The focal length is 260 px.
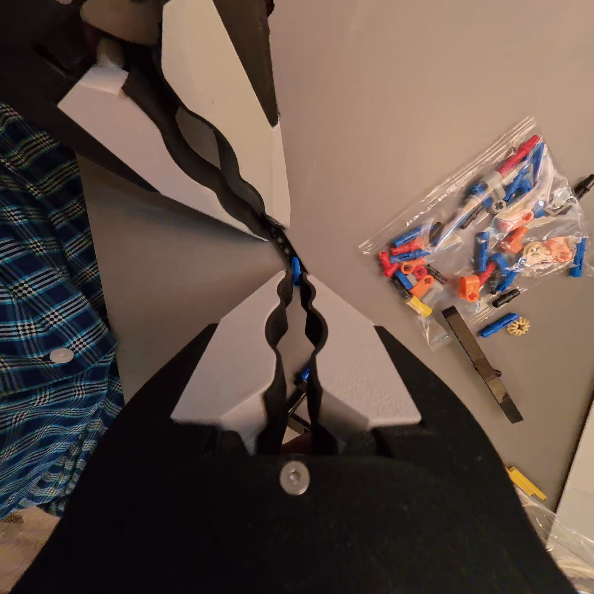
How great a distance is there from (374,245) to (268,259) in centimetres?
6.9

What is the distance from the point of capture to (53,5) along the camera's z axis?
6.8 centimetres

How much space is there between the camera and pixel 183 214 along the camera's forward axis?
0.166 meters

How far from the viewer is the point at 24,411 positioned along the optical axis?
0.141m

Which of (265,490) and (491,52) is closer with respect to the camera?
(265,490)

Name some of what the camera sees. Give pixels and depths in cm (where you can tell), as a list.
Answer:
- beam (281, 240): 16.2 cm
- blue pin (295, 265)

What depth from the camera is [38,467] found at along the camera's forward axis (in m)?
0.181

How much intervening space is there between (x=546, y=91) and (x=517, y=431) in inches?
8.66

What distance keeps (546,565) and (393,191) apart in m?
0.157

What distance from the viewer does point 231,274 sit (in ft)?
0.574

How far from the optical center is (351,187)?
6.15 inches

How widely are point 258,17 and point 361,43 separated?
94mm

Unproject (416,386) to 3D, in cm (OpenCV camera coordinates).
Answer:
(3.3, 2.5, 7.2)

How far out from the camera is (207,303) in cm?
18.1

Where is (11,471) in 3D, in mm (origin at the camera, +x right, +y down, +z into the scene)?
(-175, 107, 157)

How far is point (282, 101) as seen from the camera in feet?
0.481

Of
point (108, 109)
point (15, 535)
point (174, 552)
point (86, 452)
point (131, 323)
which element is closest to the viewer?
point (174, 552)

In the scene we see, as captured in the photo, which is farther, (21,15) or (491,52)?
(491,52)
